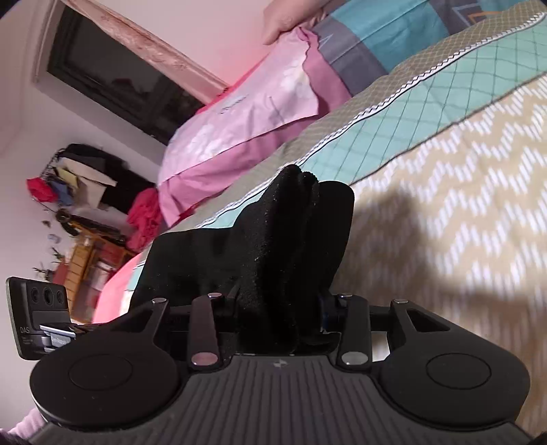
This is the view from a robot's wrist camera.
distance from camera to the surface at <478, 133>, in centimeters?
around 17.8 centimeters
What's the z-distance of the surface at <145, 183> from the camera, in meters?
around 2.166 meters
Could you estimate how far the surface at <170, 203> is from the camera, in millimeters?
around 1220 millimeters
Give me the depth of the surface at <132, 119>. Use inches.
around 74.3 inches
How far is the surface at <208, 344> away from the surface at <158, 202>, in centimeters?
around 239.9 centimeters
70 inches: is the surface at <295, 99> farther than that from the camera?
no
